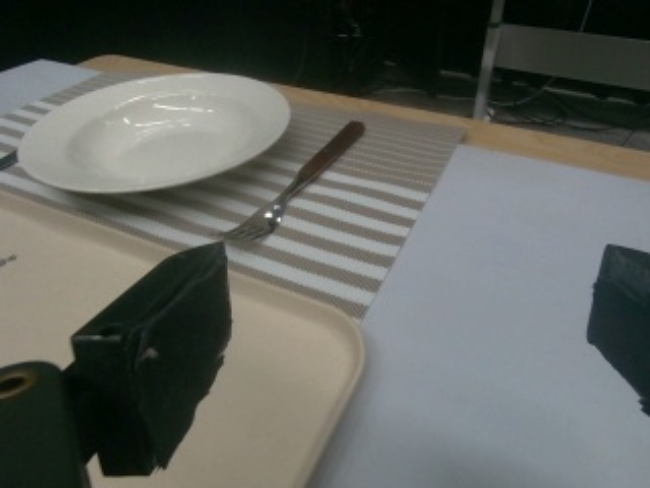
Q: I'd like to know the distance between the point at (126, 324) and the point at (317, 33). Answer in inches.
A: 66.1 inches
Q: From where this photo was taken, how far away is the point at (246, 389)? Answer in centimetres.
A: 22.5 centimetres
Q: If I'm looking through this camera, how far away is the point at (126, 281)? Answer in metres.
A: 0.288 metres
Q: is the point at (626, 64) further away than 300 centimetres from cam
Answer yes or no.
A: no
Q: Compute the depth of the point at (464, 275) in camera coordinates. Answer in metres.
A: 0.276 metres
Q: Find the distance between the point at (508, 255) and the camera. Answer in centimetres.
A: 28.7 centimetres
